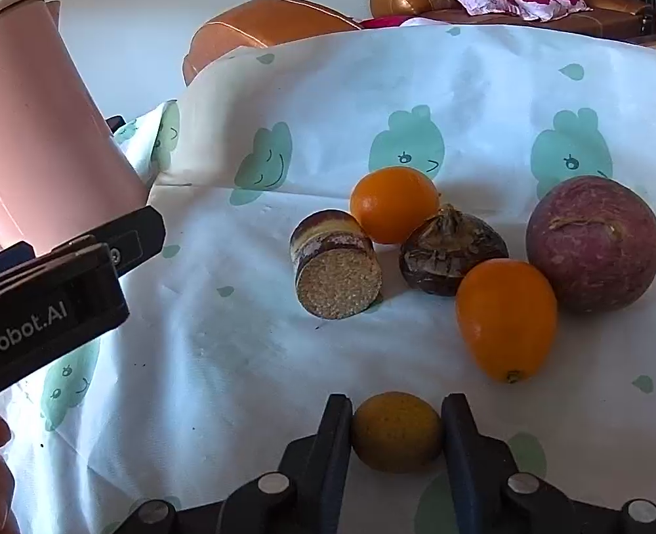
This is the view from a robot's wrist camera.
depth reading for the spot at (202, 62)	138.2 cm
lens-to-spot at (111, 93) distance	182.4 cm
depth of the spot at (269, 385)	14.8 cm
